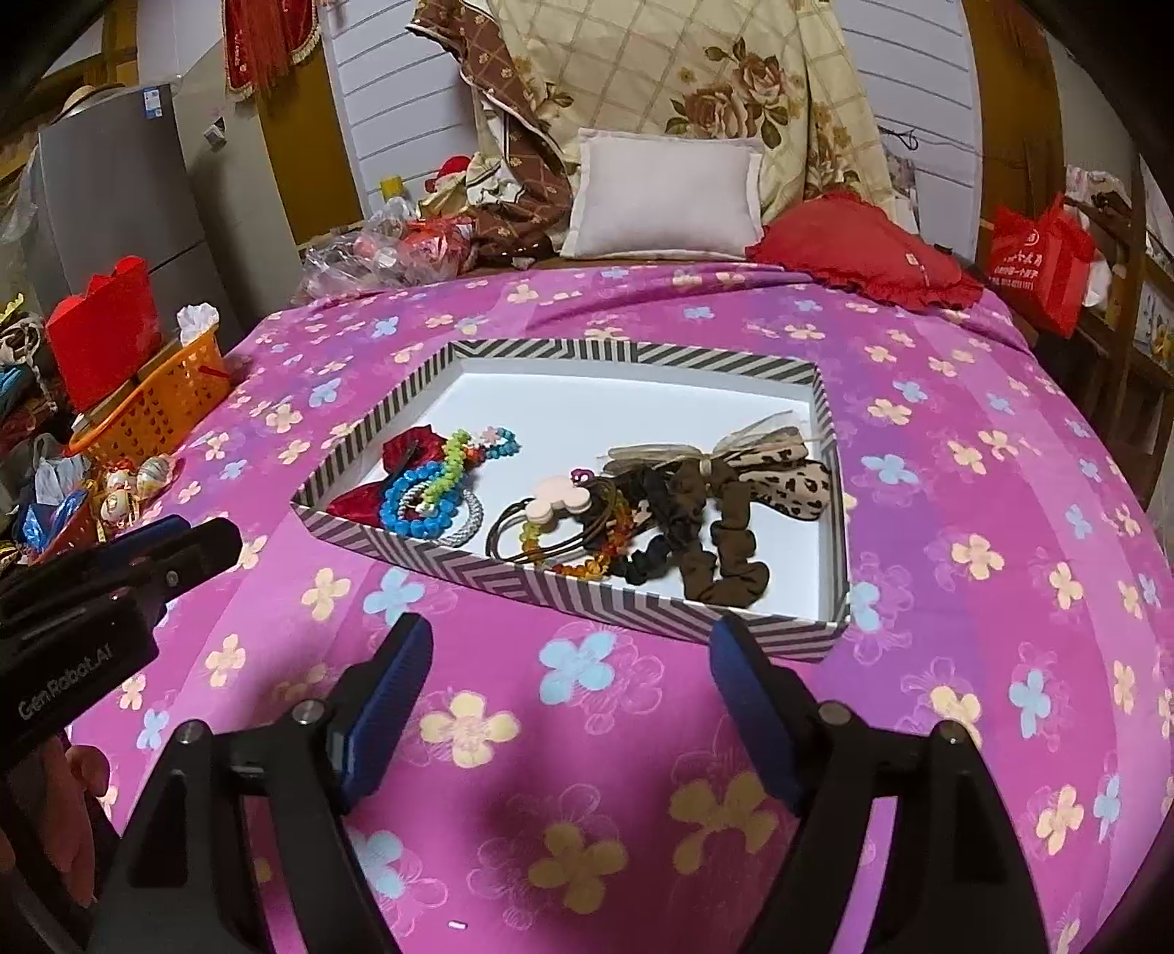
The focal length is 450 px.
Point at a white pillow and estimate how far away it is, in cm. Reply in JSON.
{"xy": [654, 197], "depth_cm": 73.3}
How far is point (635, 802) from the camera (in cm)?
14.9
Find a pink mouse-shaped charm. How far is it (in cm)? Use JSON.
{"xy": [556, 494], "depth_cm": 25.5}
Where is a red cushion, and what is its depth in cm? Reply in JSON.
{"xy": [841, 240], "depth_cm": 51.6}
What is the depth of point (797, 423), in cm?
29.7
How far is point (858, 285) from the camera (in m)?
0.475
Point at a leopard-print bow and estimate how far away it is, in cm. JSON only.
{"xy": [768, 459], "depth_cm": 22.8}
